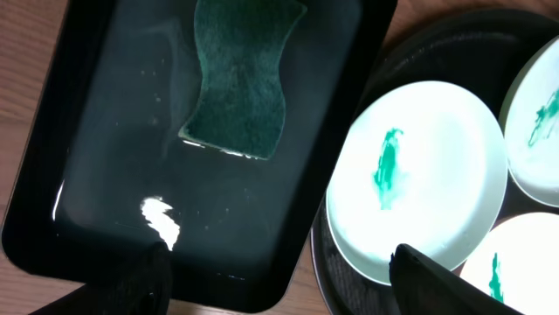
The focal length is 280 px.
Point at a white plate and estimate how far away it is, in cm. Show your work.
Position in the image: (425, 131)
Endpoints: (382, 282), (455, 86)
Span in the image = sqrt((455 - 382)^2 + (282 - 86)^2) = 209 px
Physical span ≈ 18.6 cm
Distance from the camera = focal length * physical span / span in the image = 280 * 18.6 / 209 = 24.9 cm
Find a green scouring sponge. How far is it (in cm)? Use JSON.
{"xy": [243, 27], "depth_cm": 18.8}
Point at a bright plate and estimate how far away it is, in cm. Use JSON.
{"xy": [509, 269], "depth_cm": 30.5}
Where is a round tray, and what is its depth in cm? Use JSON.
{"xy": [472, 51], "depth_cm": 25.9}
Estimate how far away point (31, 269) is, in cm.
17.9
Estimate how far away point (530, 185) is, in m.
0.291
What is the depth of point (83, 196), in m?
0.209
